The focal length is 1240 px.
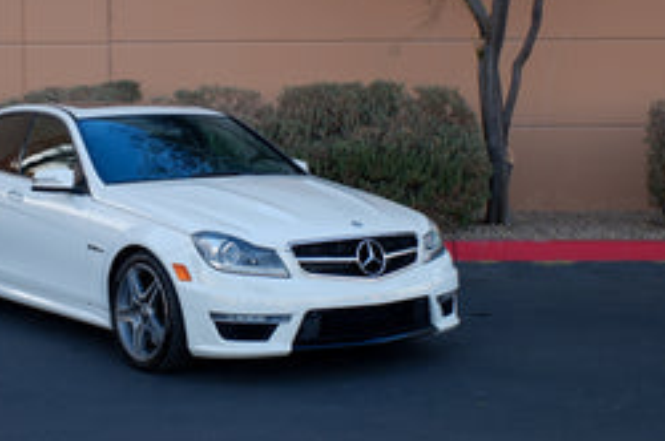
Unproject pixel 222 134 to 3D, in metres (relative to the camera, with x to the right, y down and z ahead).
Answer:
(-0.75, -0.59, 8.43)

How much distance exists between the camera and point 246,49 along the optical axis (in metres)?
13.8

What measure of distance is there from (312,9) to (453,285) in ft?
23.6

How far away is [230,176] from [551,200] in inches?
281

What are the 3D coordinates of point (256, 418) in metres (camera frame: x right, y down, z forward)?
(-0.37, 0.96, 6.06)

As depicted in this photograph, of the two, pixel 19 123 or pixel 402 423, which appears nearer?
pixel 402 423

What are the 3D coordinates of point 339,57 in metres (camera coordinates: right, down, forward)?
(0.07, -1.82, 13.84)

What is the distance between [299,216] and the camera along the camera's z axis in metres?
6.86

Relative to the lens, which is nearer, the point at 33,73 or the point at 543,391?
the point at 543,391

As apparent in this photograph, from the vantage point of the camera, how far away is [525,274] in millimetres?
10441

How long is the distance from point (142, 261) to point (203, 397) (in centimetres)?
85

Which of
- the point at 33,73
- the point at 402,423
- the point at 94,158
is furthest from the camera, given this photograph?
the point at 33,73

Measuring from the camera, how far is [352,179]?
11.5 meters

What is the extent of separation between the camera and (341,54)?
545 inches

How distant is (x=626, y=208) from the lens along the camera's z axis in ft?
46.8

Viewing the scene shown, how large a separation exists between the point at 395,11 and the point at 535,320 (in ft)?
20.2

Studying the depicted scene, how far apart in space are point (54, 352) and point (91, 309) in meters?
0.43

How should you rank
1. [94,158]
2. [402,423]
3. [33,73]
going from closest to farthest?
1. [402,423]
2. [94,158]
3. [33,73]

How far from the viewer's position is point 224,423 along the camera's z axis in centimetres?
595

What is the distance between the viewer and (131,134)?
7907 millimetres

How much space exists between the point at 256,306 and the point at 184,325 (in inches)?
16.5

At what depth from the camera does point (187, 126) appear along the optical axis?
832 centimetres

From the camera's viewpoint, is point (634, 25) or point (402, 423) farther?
point (634, 25)
